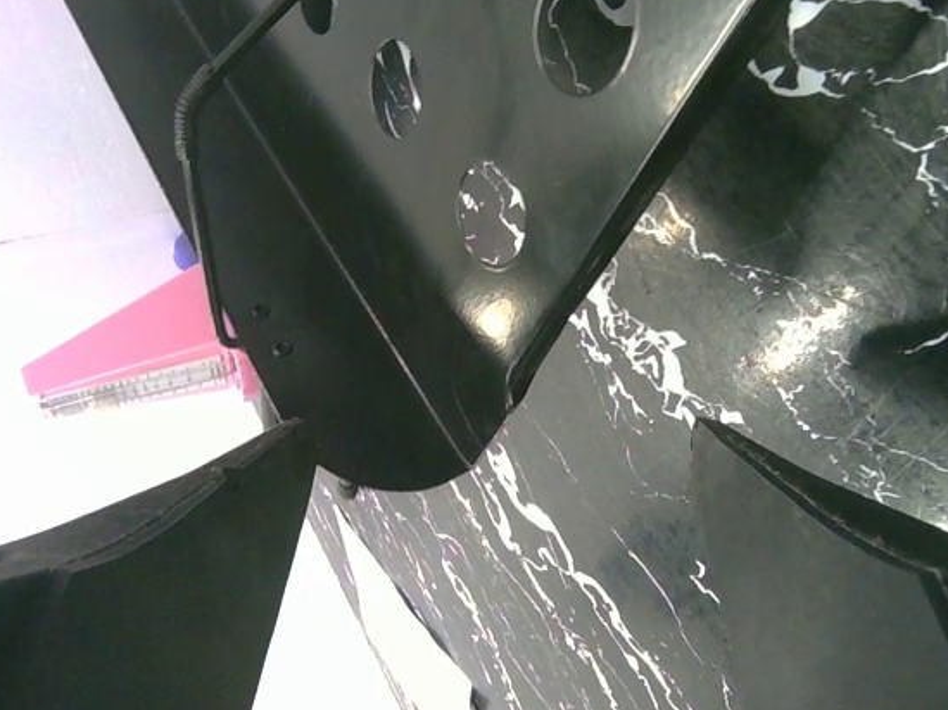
Q1. How far is it, along the gripper's heading, from the fingertips to the metronome at (144, 358), in cm?
A1. ~22.1 cm

Q2. If the gripper were to line up with the metronome at (144, 358), would it shift left or right?
A2. left

